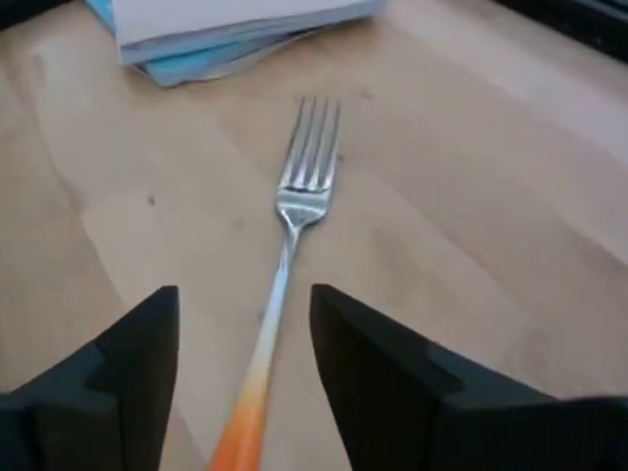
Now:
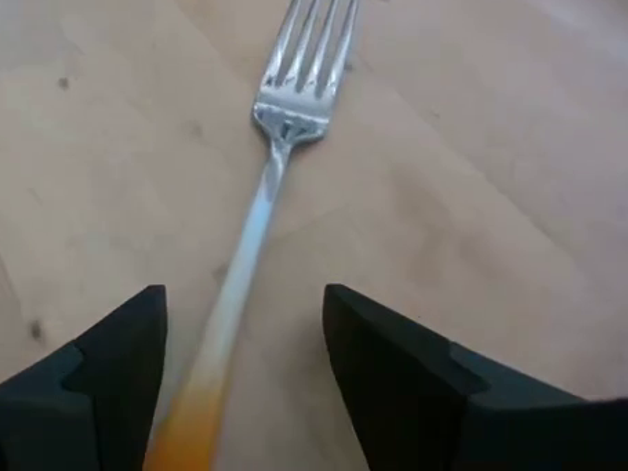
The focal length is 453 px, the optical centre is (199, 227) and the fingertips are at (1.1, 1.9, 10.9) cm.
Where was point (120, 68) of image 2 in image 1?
[185, 185]
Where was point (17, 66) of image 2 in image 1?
[120, 192]
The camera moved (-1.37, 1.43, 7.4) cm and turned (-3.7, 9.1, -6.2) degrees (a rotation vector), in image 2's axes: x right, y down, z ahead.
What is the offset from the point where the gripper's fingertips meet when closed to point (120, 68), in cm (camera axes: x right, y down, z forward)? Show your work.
Match in image 1: (185, 185)
Lens distortion: small
Without the rotation = (185, 185) rotated by (3.7, -9.1, 6.2) degrees = (118, 149)
Disparity in y = 149 - 68 = 81 px
Pixels from centre = 149 - 227 = -78 px
Depth = (focal length * move down - pixels from centre * move ahead) / disparity = (453 * 1.43 - (-78) * 7.4) / 81 = (647.79 - (-577.2)) / 81 = 1224.99 / 81 = 15.1 cm
Right of the camera = (x - centre x) * depth / focal length = (120 - 199) * 15.1 / 453 = -2.6 cm
Down from the camera = (y - centre y) * depth / focal length = (68 - 227) * 15.1 / 453 = -5.3 cm
From the fingertips = (right, down, depth) - fingertips = (-2.6, -5.3, 15.1) - (1.1, 1.9, 10.9) = (-3.7, -7.2, 4.2) cm
Between the fingers? no
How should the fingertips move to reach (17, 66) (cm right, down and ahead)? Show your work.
Match in image 1: (120, 192)
Lens distortion: small
Without the rotation = (120, 192) rotated by (3.7, -9.1, 6.2) degrees = (48, 148)
Disparity in y = 148 - 66 = 82 px
Pixels from centre = 148 - 227 = -79 px
Depth = (focal length * move down - pixels from centre * move ahead) / disparity = (453 * 1.43 - (-79) * 7.4) / 82 = (647.79 - (-584.6)) / 82 = 1232.39 / 82 = 15.0 cm
Right of the camera = (x - centre x) * depth / focal length = (17 - 199) * 15.0 / 453 = -6.0 cm
Down from the camera = (y - centre y) * depth / focal length = (66 - 227) * 15.0 / 453 = -5.3 cm
From the fingertips = (right, down, depth) - fingertips = (-6.0, -5.3, 15.0) - (1.1, 1.9, 10.9) = (-7.1, -7.2, 4.1) cm
Between the fingers? no
